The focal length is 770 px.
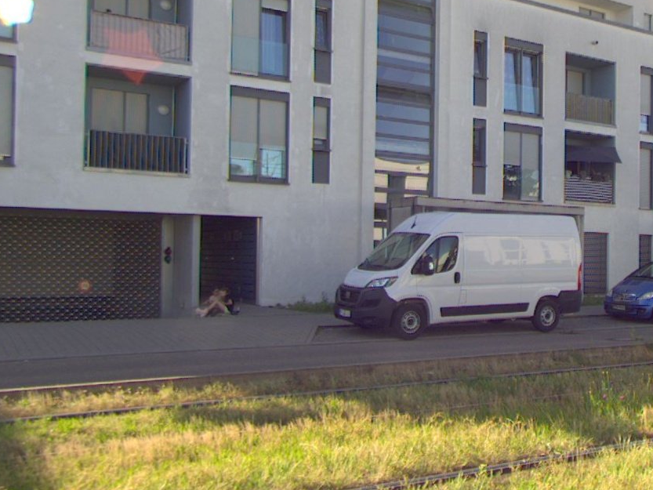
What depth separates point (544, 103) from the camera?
85.6ft

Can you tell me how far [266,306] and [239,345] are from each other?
18.5ft

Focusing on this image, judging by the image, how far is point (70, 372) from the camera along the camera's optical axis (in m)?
9.47

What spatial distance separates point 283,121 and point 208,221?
5.30m

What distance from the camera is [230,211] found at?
24093 millimetres

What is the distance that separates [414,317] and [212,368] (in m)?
6.70

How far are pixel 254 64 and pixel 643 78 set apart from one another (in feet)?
51.1

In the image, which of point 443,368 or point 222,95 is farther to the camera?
point 222,95

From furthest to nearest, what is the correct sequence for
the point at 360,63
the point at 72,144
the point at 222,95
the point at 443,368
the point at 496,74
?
the point at 496,74, the point at 360,63, the point at 222,95, the point at 72,144, the point at 443,368

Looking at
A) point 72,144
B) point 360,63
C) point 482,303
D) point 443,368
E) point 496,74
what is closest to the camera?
point 443,368

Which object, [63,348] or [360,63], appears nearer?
[63,348]

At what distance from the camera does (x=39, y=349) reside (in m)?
12.5

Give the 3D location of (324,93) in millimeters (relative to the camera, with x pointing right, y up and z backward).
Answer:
(20, 4224, -22750)

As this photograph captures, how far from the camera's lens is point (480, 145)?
25.0m

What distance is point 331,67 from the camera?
74.9ft

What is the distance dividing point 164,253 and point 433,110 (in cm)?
905

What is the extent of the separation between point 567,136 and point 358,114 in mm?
9687

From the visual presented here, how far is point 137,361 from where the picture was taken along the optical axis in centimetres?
1043

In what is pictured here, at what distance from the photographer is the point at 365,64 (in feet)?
76.2

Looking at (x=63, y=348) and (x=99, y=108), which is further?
(x=99, y=108)

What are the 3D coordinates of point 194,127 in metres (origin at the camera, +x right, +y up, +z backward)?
(-3.38, 2.99, -21.29)

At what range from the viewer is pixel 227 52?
21852mm

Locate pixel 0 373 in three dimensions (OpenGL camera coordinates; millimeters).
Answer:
(-3603, -1396, -9545)
